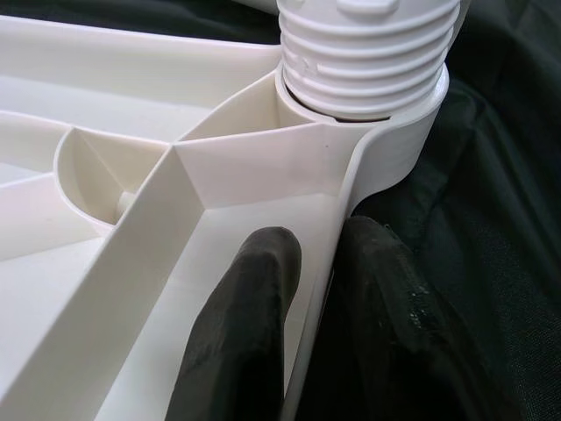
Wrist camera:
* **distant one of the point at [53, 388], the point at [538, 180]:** point at [538, 180]
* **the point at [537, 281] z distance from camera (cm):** 9.8
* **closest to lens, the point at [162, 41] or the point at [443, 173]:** point at [443, 173]
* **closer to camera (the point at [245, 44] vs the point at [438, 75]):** point at [438, 75]
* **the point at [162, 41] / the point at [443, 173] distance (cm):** 12.2
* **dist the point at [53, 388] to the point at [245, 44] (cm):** 12.2
